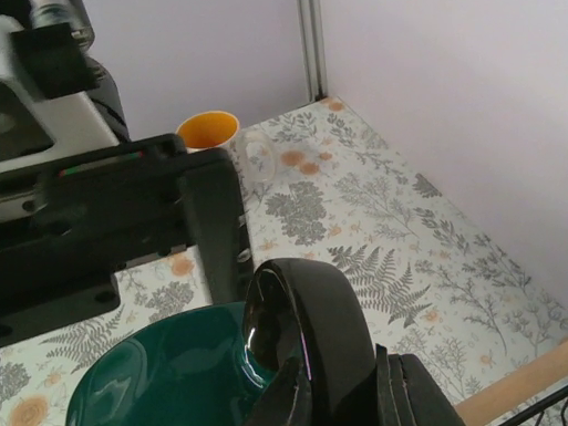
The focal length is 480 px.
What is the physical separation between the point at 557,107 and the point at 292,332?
443 mm

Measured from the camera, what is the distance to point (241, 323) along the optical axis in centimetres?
12.0

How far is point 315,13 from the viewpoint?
82.1 cm

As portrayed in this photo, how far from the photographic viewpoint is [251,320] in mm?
114

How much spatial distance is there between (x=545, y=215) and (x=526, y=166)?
0.059 m

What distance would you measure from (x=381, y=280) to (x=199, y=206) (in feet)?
1.502

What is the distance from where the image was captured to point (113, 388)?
0.115 metres

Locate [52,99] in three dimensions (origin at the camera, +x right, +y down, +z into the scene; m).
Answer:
(-0.066, -0.033, 0.146)

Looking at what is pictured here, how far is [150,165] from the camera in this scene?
0.178 m

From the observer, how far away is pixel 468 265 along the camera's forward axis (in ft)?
1.940

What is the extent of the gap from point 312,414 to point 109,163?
0.442 ft

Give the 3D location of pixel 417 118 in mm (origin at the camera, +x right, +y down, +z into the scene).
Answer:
(194, -136, 671)

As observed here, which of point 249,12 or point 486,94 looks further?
point 249,12

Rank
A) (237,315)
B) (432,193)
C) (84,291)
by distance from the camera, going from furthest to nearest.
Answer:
(432,193), (84,291), (237,315)

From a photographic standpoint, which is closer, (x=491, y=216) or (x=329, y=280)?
(x=329, y=280)

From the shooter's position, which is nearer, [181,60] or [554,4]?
[554,4]

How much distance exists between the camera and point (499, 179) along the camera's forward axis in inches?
21.84

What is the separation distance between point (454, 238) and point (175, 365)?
57.1 centimetres

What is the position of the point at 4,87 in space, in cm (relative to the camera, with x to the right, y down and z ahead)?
(-7.3, -3.3, 13.5)

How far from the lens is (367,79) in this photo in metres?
0.763

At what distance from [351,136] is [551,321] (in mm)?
434

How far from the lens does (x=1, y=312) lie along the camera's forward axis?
19.0 cm

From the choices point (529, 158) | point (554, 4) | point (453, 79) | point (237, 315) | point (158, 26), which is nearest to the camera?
point (237, 315)
